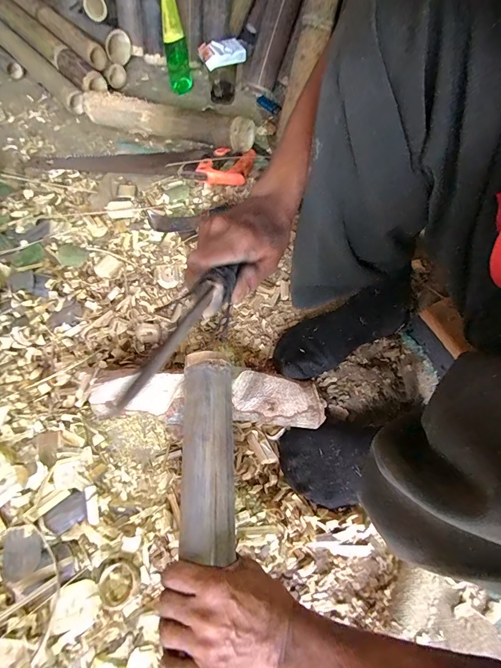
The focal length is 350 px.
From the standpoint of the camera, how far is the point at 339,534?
1.498 feet

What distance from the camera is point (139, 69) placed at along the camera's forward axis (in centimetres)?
90.9

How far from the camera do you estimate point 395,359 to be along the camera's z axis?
55.6 centimetres

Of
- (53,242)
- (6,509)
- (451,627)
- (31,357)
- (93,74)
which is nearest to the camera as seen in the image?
(451,627)

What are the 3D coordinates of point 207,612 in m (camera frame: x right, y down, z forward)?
(-0.040, 0.256, 0.318)

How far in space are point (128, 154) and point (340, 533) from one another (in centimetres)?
85.3

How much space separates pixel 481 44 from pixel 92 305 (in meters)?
0.592

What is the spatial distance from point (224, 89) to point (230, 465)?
861 mm

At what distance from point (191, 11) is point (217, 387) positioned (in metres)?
0.919

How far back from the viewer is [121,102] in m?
0.760

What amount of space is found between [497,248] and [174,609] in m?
0.408

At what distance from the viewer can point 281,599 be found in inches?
13.41

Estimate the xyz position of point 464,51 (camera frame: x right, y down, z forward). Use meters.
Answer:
(0.140, -0.185, 0.225)

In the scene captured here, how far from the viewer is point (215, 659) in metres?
0.304

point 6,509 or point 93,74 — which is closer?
point 6,509

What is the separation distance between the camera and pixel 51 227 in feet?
2.222

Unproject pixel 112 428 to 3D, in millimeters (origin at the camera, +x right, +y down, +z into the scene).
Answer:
(-213, 145, 530)

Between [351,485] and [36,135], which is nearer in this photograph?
[351,485]

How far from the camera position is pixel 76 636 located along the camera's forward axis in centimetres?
41.2

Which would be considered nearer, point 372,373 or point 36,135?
point 372,373

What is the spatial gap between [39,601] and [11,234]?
618 mm

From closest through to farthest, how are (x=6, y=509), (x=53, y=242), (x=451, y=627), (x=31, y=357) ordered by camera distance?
1. (x=451, y=627)
2. (x=6, y=509)
3. (x=31, y=357)
4. (x=53, y=242)

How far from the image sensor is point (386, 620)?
406mm
